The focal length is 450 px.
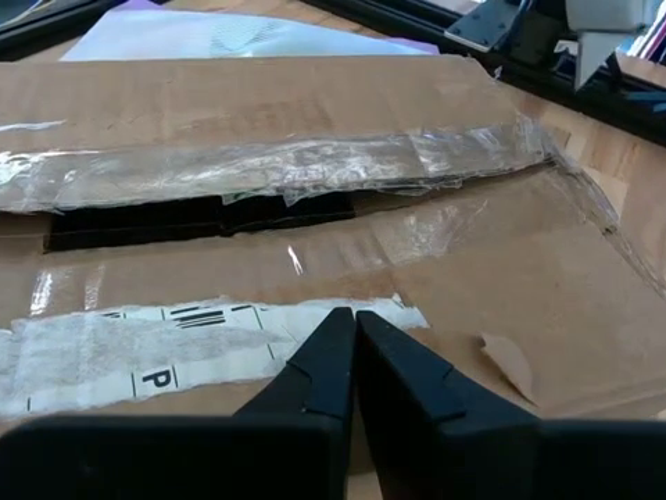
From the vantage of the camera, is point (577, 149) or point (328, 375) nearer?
point (328, 375)

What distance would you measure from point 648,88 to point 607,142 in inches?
3.39

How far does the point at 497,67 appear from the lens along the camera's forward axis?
46.3 centimetres

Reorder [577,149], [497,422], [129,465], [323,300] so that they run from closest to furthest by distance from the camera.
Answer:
1. [129,465]
2. [497,422]
3. [323,300]
4. [577,149]

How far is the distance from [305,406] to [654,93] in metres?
0.519

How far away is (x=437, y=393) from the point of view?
6.6 cm

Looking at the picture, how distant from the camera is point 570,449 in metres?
0.036

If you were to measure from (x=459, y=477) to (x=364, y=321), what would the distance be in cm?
5.2

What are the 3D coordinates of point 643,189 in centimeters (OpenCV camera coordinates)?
(25.8, -5.0, 39.1)

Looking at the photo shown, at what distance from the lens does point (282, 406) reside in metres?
0.060

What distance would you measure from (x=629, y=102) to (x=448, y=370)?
0.468m

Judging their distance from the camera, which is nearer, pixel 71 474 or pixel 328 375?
pixel 71 474

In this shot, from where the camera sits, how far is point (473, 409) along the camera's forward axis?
62mm

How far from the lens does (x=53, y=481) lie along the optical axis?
3.5 cm

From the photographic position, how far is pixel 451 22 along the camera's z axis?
1.610 ft

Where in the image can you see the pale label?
(201, 340)

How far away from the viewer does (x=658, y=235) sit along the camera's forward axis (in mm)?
356

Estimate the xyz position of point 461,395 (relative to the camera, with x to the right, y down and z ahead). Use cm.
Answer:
(1.8, 2.1, 6.6)
